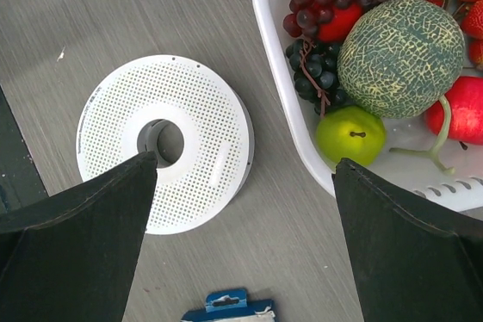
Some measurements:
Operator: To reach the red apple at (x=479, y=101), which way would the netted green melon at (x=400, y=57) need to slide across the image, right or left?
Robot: Right
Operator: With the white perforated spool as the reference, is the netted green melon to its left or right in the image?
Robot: Right
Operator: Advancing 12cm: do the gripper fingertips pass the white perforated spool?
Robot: No
